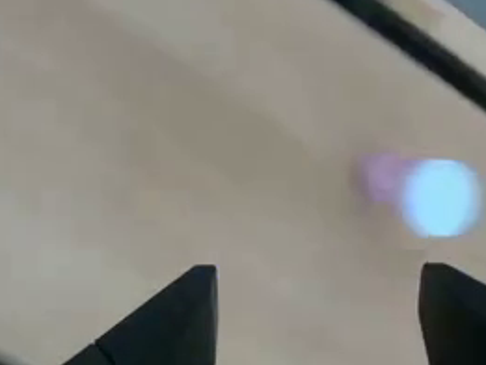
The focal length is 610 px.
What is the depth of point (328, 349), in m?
0.272
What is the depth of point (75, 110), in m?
0.241
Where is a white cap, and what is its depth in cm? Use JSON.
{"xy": [442, 189], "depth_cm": 20.5}
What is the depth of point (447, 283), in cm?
9.5
